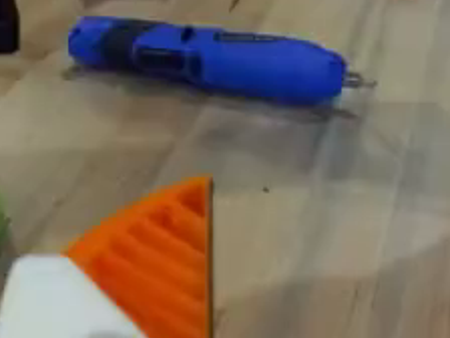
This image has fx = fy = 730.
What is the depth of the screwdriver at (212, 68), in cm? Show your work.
True size ≈ 4.4 cm
Endpoints: (210, 90), (218, 29)
Apparent size = √((218 - 210)² + (90 - 29)²) = 62 px
Distance = focal length × true size / apparent size = 730 × 4.4 / 62 = 51.8 cm
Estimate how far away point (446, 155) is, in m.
0.497
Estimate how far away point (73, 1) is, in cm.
65.5
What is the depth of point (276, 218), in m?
0.435
